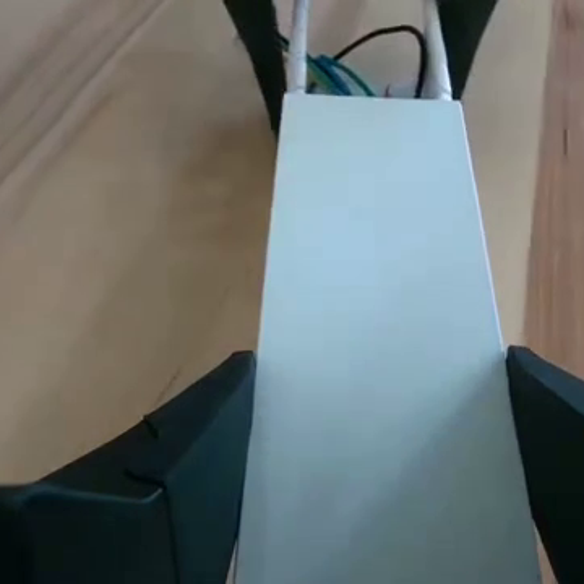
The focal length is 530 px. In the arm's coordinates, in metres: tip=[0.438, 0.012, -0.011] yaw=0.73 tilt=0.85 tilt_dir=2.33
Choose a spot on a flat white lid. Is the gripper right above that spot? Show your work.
Flat white lid: pixel (382, 325)
Going straight down, the gripper lands at: (399, 380)
Gap right in the image ≈ -0.004 m
Gap up in the image ≈ 0.005 m
Image right, in the arm's axes = (cos(yaw), sin(yaw)) = (cos(0.73), sin(0.73)) = (0.745, 0.667)
Image up, in the arm's axes = (-sin(yaw), cos(yaw)) = (-0.667, 0.745)
Move = gap right × image right + gap up × image up = -0.004 × (0.745, 0.667) + 0.005 × (-0.667, 0.745) = (-0.006, 0.001) m
Target = tip + move = (0.438, 0.012) + (-0.006, 0.001) = (0.432, 0.013) m
Distance to move = √((-0.006)² + 0.001²) = 0.006 m
Lined up (within 0.02 m)? 0.006 < 0.02, so yes
